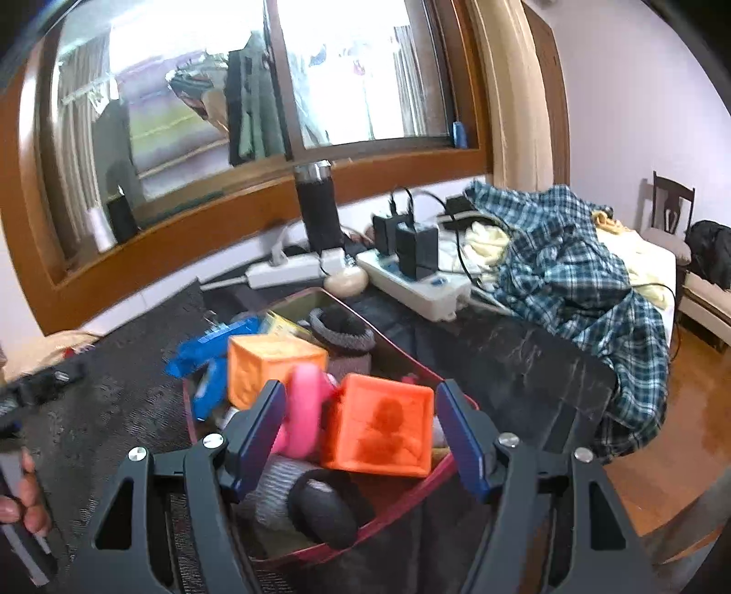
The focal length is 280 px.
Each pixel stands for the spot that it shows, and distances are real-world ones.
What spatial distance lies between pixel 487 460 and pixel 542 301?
0.342 m

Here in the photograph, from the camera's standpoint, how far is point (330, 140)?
753mm

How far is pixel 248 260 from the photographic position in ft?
2.108

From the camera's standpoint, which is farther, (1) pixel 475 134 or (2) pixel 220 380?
(1) pixel 475 134

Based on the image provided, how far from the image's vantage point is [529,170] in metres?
0.905

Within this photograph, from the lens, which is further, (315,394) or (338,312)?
(338,312)

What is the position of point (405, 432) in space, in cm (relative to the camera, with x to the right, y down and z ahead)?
(2.5, 6.5, 14.0)

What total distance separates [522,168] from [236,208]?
1.084 metres

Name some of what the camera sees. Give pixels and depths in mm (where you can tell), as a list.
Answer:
- pink ring (304,411)
- tin (411,498): 134 mm
- plaid shirt (571,274): 307 mm

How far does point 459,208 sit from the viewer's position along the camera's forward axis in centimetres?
68.9

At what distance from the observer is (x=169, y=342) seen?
38.6 centimetres

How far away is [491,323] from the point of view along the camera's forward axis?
317 mm

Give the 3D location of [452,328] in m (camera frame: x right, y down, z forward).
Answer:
(0.111, 0.020, 0.323)

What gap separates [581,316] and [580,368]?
0.365 ft

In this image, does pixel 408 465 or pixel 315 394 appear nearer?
pixel 408 465

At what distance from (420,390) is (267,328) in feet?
0.468

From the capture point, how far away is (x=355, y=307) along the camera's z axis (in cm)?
39.1

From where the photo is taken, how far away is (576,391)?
8.12 inches
